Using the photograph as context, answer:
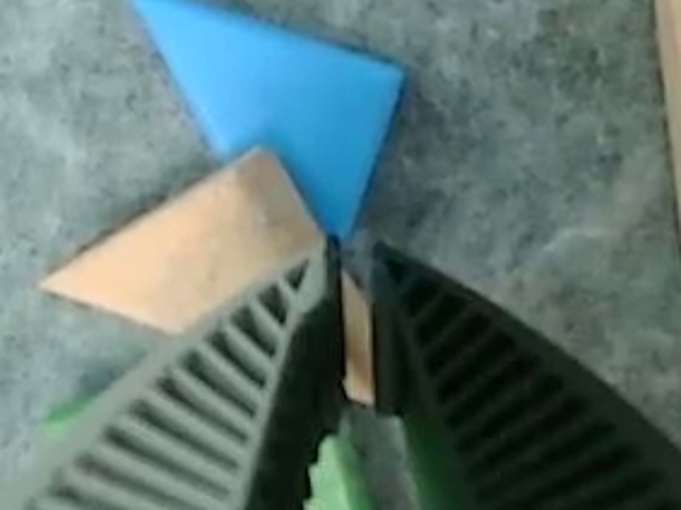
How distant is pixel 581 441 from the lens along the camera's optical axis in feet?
0.305

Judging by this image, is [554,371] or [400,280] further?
[400,280]

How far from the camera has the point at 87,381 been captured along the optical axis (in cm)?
14.8

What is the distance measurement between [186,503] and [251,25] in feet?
0.204

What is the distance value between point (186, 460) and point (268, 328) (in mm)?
20

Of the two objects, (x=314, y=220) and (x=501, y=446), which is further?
(x=314, y=220)

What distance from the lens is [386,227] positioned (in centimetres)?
14.2

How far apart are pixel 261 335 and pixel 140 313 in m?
0.028

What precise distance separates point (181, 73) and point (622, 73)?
0.055 metres

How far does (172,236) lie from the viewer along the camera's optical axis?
128 mm

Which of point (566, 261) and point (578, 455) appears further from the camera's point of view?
point (566, 261)

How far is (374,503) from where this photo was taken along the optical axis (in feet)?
0.483

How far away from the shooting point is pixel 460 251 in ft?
0.466

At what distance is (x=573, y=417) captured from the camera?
3.77 inches

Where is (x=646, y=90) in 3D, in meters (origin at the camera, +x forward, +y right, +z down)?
(0.136, 0.039, -0.021)

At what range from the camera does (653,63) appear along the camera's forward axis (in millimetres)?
135

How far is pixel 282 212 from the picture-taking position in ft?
0.415

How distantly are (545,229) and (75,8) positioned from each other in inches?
2.60

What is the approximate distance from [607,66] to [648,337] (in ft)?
0.120

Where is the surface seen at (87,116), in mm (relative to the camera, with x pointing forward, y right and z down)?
(141, -32, -18)

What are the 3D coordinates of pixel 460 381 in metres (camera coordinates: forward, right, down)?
(0.106, 0.012, 0.012)
